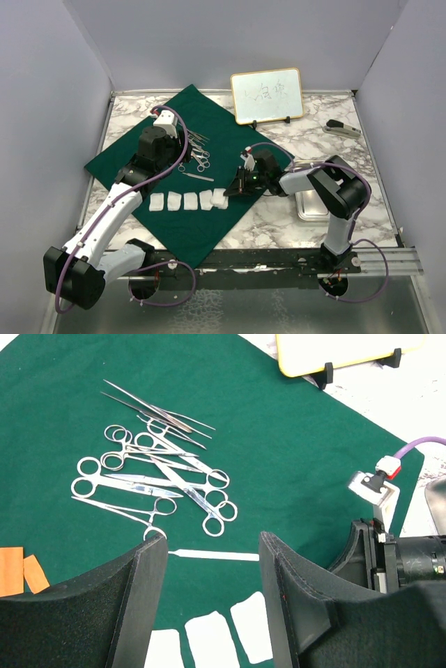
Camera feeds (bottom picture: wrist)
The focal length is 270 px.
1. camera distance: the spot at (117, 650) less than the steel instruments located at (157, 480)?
Yes.
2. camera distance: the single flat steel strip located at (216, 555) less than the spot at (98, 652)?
No.
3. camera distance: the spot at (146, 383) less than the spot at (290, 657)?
No.
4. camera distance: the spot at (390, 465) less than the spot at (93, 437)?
Yes.
